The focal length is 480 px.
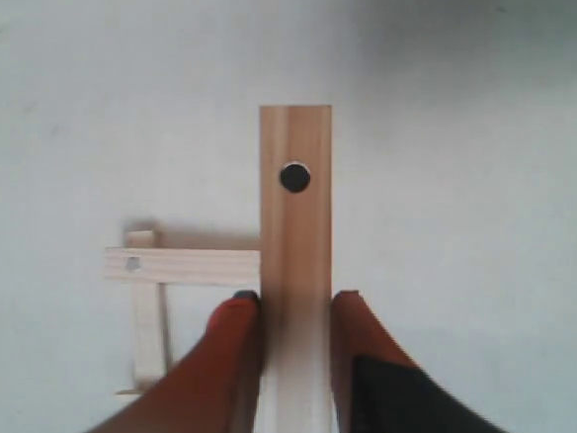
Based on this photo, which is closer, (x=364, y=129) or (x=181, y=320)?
(x=364, y=129)

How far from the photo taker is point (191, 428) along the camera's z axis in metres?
0.065

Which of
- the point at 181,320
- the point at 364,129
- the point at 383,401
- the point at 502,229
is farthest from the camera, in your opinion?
the point at 181,320

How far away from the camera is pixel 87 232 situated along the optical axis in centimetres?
28.1

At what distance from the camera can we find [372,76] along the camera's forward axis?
221 millimetres

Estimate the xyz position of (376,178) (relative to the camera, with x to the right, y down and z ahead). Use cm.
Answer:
(4.0, -1.7, 22.0)

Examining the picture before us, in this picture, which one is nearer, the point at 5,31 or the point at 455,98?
the point at 455,98

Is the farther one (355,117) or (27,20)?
(27,20)

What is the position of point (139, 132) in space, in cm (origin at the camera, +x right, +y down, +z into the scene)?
(-8.2, -4.6, 26.8)

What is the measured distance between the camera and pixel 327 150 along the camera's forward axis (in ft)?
0.347

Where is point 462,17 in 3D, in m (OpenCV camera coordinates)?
(0.075, -0.086, 0.207)

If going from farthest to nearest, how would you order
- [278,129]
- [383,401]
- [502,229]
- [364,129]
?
[364,129], [502,229], [278,129], [383,401]

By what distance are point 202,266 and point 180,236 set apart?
0.94 inches

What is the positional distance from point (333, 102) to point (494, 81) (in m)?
0.070

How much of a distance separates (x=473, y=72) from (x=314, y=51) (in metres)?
0.073

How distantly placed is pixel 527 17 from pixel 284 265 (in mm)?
162

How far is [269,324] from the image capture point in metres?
0.097

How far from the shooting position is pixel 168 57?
26.2cm

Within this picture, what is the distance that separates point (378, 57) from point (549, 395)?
158 millimetres

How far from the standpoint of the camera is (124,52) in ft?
0.894

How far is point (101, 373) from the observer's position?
0.276 metres

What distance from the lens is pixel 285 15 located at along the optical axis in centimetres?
23.7

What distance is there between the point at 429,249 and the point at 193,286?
119 mm
